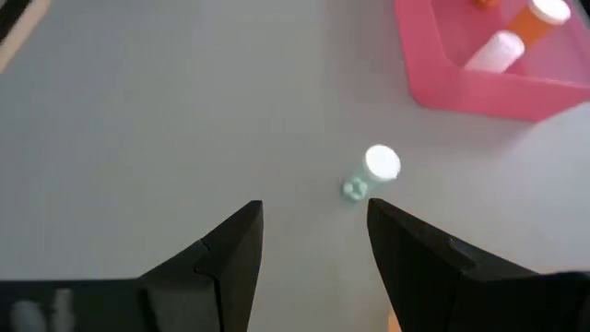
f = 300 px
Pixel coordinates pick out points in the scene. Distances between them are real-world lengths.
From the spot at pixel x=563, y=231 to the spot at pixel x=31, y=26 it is 54 cm.
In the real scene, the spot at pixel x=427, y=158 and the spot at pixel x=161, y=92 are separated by 26 cm, point to point.
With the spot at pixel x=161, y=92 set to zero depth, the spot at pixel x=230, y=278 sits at -21 cm.
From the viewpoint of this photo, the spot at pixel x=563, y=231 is 28 cm away.
